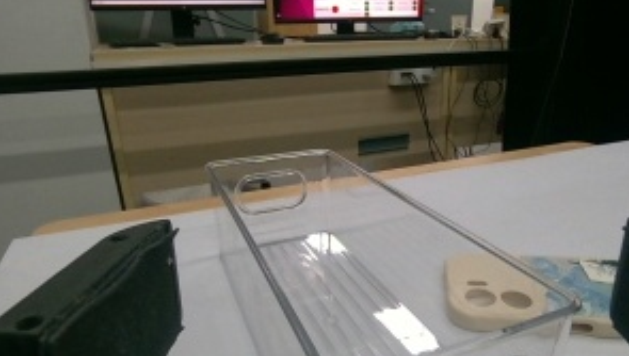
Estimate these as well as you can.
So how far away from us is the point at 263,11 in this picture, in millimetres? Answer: 1895 millimetres
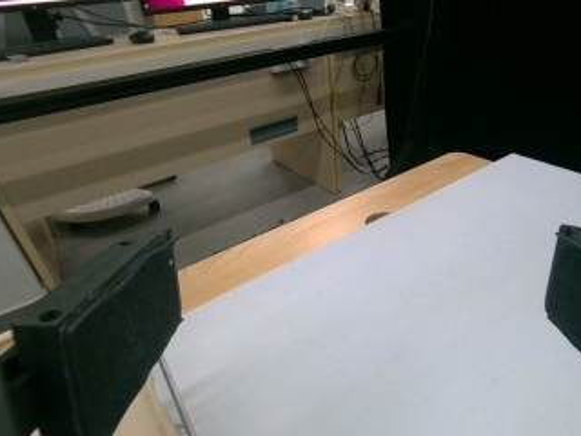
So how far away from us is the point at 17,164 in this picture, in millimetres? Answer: 1172 millimetres
